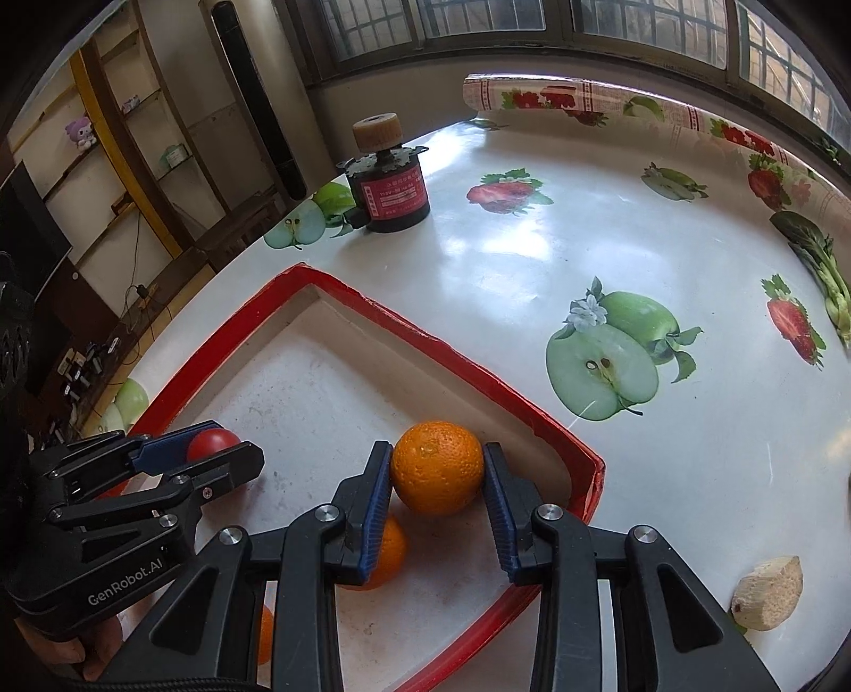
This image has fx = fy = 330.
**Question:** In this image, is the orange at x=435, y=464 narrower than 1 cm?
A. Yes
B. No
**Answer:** B. No

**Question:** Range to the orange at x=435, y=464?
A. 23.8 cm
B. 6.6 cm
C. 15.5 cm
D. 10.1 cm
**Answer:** D. 10.1 cm

